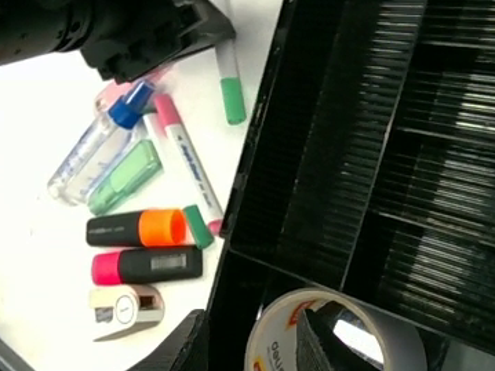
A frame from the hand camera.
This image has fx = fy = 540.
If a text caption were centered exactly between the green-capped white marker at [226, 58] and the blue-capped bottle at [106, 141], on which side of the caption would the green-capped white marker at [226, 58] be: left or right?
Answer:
Right.
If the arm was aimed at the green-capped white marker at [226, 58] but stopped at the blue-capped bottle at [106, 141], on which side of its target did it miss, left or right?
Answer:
Left.
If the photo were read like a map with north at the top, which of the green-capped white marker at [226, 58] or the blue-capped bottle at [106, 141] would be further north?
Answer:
The green-capped white marker.
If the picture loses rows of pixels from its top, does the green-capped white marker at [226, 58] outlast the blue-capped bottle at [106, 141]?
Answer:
No.
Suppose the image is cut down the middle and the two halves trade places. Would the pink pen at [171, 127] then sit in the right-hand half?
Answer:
Yes.
